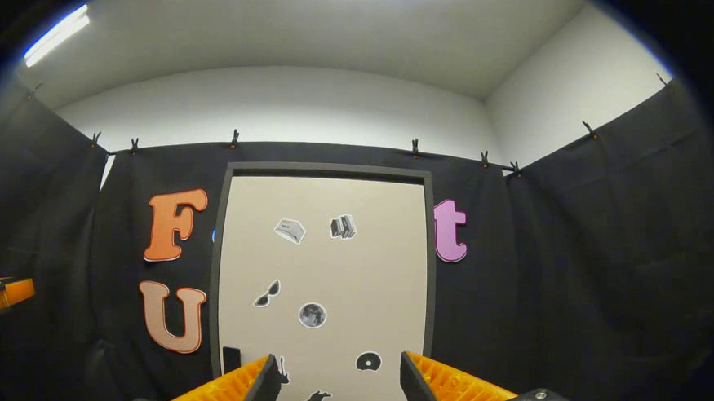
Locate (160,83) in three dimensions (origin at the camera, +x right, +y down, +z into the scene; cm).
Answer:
(-167.6, -129.6, 163.2)

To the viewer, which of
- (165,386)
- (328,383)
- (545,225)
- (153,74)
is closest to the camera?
(328,383)

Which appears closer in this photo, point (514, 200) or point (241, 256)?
point (241, 256)

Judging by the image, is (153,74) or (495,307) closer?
(495,307)

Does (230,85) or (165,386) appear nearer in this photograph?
(165,386)

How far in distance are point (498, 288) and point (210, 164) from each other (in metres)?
1.65

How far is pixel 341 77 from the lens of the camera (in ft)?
6.49

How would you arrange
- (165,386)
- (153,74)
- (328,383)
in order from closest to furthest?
(328,383) < (165,386) < (153,74)

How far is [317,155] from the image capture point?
127.4cm

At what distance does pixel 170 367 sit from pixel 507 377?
5.775 ft

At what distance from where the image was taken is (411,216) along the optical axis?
0.55 meters

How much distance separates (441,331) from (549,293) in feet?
2.04

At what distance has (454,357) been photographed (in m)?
1.02

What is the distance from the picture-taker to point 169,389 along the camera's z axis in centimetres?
63.8

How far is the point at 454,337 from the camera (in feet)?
3.53

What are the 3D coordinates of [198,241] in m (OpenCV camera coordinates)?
(-0.663, 0.177, 0.950)

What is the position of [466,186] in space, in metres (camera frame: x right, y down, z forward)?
(0.651, -0.113, 1.478)

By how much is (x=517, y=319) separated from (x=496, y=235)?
579 mm

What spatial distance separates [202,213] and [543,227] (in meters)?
1.69

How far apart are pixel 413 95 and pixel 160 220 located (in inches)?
81.28

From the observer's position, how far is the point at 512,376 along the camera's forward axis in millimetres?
958

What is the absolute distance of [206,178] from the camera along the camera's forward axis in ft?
3.51

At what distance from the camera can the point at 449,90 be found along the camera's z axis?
212.6 cm
